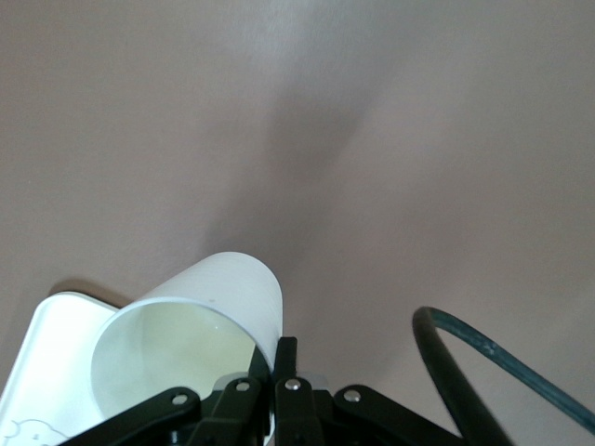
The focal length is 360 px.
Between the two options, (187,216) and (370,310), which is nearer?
(187,216)

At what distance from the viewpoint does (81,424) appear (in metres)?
0.395

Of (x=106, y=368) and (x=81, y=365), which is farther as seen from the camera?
(x=81, y=365)

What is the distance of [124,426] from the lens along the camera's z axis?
0.317 feet

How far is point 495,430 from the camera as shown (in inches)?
3.13

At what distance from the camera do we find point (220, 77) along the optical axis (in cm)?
27.9

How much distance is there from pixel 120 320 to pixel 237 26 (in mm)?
226

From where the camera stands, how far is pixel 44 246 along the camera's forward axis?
0.322 meters

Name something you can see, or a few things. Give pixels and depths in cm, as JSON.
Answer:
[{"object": "tray", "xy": [42, 372], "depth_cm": 36.7}]

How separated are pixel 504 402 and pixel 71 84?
1.755 ft

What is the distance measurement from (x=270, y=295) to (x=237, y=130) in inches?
6.48

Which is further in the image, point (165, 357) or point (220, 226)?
point (220, 226)

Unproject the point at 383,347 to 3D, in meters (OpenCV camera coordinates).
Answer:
(0.088, 0.130, 0.377)

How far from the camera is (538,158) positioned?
12.28 inches

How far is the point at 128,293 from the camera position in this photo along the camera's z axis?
342 mm

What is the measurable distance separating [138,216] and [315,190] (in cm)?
15.7

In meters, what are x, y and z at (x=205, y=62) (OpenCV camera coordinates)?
(-0.072, -0.125, 0.275)

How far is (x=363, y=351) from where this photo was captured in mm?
378
